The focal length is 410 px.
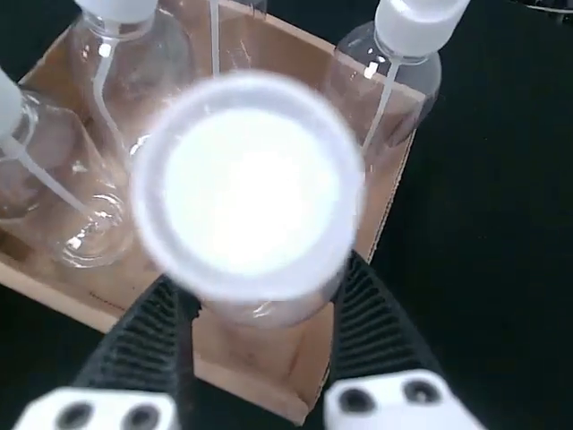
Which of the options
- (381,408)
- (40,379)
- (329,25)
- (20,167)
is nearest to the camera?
(381,408)

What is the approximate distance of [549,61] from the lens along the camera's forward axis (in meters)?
0.27

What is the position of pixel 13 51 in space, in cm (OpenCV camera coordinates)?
(-15.0, -8.9, 22.7)

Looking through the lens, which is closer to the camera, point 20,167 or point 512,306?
point 20,167

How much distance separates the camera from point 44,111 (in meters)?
0.11

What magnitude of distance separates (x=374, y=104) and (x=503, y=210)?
12.1cm

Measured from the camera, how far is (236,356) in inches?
7.26

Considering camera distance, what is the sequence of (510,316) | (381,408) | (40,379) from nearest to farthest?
1. (381,408)
2. (40,379)
3. (510,316)

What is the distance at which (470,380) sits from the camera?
0.19 m

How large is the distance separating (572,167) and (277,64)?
0.603 feet

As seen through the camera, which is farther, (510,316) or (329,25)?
(329,25)

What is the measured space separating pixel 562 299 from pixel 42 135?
0.799ft

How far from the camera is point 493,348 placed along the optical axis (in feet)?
0.65

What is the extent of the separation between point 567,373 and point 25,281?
0.24 metres

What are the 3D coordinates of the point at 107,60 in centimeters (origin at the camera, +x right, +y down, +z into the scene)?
(-5.5, -4.8, 13.0)

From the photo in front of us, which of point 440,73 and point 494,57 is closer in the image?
point 440,73

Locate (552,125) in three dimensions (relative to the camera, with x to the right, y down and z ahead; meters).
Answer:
(0.165, -0.051, 0.248)

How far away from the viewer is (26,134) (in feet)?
0.37

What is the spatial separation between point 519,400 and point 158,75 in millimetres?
213

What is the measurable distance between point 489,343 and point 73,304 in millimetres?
185

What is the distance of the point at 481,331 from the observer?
20.1cm

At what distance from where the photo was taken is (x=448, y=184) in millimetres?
226

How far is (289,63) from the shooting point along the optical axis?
0.650 ft
